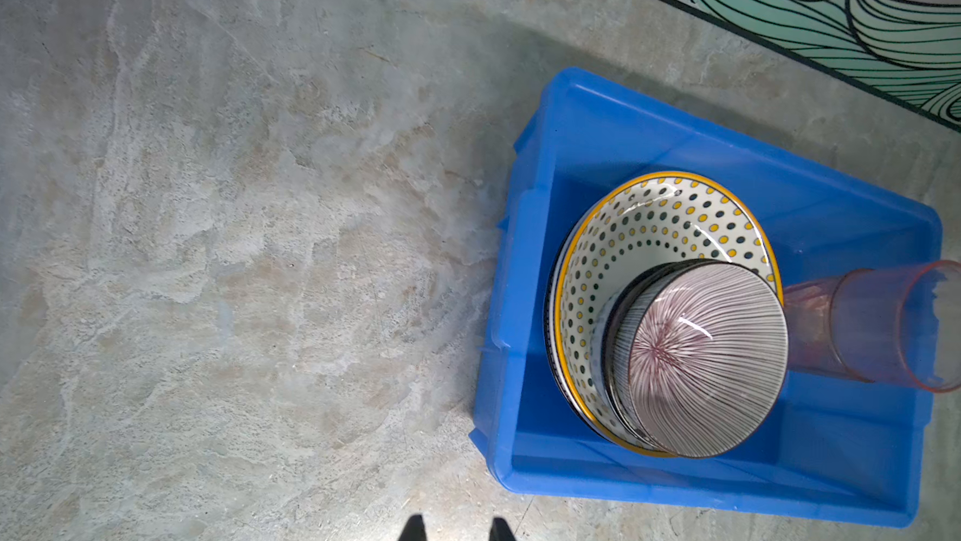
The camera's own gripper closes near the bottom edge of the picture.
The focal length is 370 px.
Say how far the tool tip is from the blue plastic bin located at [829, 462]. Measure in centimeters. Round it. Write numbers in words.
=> forty-three centimetres
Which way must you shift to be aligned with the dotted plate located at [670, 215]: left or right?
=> right
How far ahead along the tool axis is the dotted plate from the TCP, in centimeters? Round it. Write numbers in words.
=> twenty-four centimetres
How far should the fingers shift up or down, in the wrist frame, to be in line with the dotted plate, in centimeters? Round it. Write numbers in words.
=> up three centimetres
